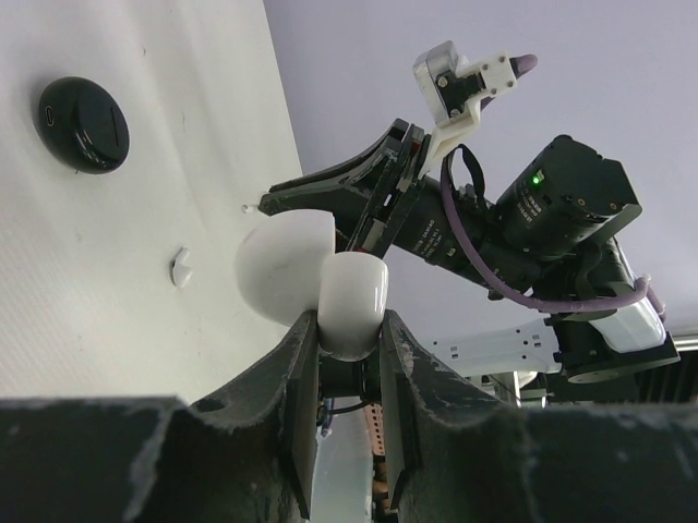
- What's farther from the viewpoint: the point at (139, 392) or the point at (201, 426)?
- The point at (139, 392).
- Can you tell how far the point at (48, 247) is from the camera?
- 20.3cm.
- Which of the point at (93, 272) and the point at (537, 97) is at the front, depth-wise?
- The point at (93, 272).
